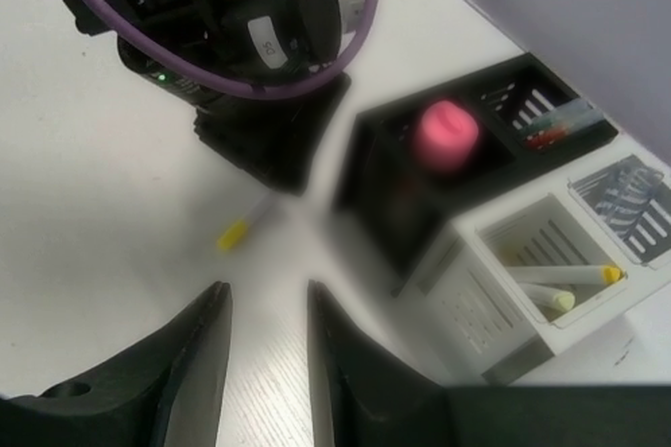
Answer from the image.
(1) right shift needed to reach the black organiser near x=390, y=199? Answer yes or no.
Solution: yes
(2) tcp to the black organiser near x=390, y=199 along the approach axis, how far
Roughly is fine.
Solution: Looks like 0.21m.
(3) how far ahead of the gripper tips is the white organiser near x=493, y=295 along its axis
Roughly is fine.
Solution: 0.11m from the fingertips.
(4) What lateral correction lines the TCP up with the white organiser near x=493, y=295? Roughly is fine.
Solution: Best guess: 0.14m to the right.
